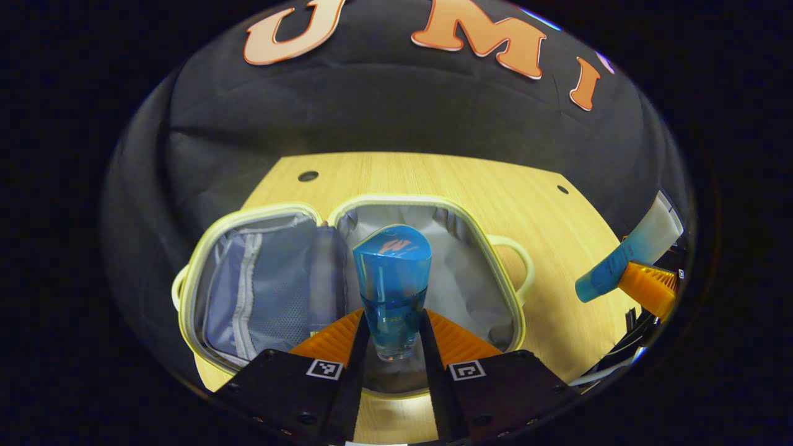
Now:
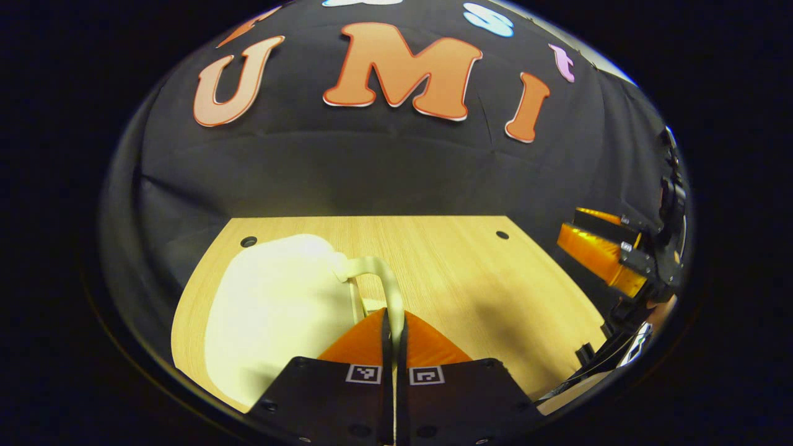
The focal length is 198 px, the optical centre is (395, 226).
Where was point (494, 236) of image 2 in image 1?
[555, 189]
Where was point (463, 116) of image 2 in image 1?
[538, 76]
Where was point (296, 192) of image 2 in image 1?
[368, 125]
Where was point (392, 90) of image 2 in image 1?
[478, 43]
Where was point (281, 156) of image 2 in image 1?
[357, 86]
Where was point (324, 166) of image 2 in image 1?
[405, 99]
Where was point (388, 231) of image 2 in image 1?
[463, 173]
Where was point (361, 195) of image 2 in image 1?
[438, 133]
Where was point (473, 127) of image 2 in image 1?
[544, 87]
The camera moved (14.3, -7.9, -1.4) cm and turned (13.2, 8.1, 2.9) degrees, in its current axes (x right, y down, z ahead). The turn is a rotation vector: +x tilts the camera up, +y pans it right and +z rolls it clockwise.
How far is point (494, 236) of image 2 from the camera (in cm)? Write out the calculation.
Same point in image 1: (555, 189)
Lens distortion: too large to triangulate
Depth by eye ≈ 67.0 cm
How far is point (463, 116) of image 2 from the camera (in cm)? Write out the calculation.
Same point in image 1: (538, 76)
Lens distortion: too large to triangulate
Depth by eye ≈ 45.2 cm
